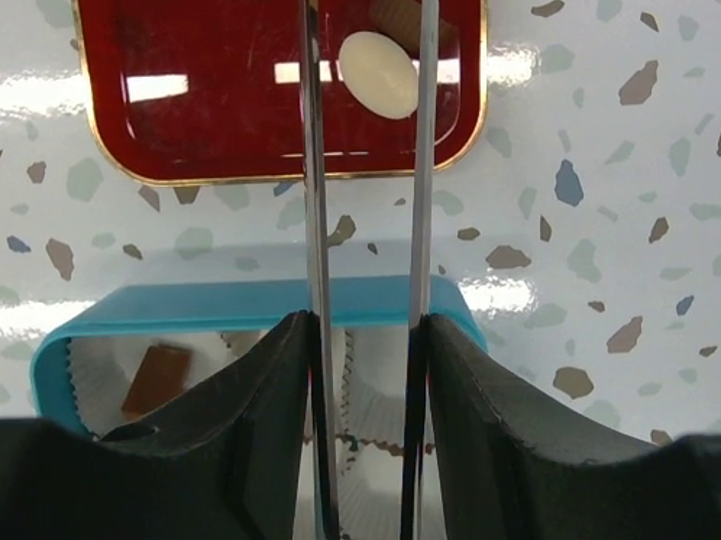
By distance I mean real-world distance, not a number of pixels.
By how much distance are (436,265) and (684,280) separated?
0.120 m

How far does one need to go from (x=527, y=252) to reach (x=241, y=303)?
0.135 meters

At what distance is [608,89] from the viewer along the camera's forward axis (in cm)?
25.0

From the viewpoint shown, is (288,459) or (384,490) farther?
(384,490)

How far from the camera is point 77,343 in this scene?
0.262 m

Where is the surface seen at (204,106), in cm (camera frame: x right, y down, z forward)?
(-7.0, -7.3, 25.5)

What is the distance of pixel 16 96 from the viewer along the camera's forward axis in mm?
259

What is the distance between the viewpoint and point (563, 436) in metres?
0.070

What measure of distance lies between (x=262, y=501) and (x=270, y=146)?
198 mm

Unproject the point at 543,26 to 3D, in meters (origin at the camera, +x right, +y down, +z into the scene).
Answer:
(0.080, -0.107, 0.245)

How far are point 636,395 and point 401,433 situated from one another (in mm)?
123

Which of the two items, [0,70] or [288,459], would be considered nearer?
[288,459]

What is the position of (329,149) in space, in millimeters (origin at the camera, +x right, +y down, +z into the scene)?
(-14, -54, 258)

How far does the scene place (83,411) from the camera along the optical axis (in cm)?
26.3

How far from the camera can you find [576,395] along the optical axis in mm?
287

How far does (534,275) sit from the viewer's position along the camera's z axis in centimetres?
27.2

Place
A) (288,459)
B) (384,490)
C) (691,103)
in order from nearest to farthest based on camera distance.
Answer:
(288,459) < (691,103) < (384,490)

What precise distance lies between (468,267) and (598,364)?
8.4 cm

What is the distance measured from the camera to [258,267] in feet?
0.903

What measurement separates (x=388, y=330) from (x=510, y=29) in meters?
0.149

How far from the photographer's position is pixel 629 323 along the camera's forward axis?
0.907 ft

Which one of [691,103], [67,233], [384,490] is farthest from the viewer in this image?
[384,490]

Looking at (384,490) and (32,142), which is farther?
(384,490)
